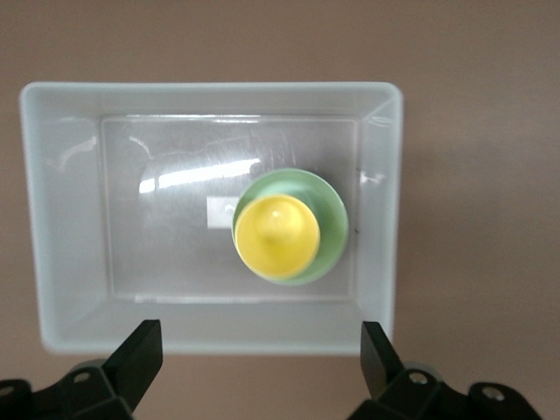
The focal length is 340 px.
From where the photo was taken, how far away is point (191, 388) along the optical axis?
41.9 cm

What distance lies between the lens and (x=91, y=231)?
0.373 m

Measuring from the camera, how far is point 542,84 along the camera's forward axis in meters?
0.375

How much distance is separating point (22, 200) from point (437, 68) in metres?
0.495

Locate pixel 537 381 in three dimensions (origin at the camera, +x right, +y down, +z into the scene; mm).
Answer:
(317, 208, 419)

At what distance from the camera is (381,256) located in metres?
0.316

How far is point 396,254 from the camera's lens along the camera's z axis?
399 millimetres

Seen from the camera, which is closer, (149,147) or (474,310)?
(149,147)

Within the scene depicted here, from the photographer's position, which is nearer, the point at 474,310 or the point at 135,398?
the point at 135,398

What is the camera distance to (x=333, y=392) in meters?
0.421

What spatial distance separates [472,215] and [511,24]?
21.2 centimetres

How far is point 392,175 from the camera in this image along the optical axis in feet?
0.966

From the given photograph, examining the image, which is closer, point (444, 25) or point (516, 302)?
point (444, 25)

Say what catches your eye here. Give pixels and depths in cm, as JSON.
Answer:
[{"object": "cup", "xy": [277, 234], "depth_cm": 30.7}, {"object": "bowl", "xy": [331, 219], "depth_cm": 34.5}, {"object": "box", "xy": [210, 87], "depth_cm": 27.8}, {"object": "small white label", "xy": [219, 210], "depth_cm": 39.1}]

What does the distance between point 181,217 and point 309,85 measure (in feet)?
0.691

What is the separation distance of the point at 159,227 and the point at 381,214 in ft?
0.815

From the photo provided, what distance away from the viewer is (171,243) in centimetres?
39.6

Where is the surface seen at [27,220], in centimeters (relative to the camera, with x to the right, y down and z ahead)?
(-29.7, 0.7, 39.1)
